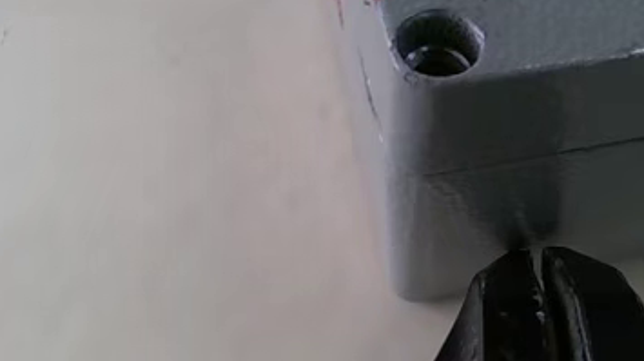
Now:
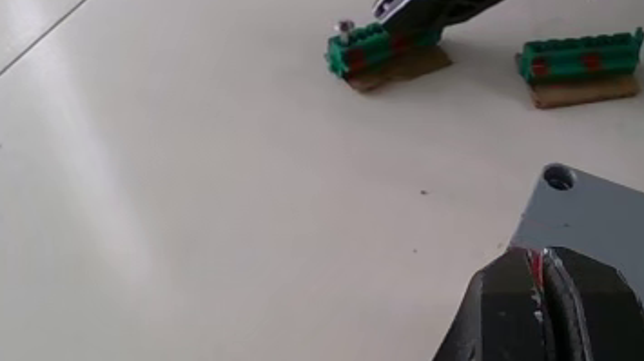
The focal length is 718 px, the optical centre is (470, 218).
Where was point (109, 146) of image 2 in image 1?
out of view
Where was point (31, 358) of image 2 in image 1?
out of view
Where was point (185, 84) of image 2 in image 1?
out of view
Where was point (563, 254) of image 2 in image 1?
on the gripper
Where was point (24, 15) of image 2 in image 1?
out of view
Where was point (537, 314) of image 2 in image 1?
on the gripper
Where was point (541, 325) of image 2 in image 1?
on the gripper
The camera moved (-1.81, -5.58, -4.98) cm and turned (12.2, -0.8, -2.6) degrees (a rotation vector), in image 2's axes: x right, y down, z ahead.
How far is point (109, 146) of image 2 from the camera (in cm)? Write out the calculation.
Match in image 1: out of view, so can't triangulate
Estimated depth ~ 23.9 cm
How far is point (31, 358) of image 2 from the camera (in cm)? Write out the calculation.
Match in image 1: out of view, so can't triangulate
Estimated depth ~ 18.9 cm
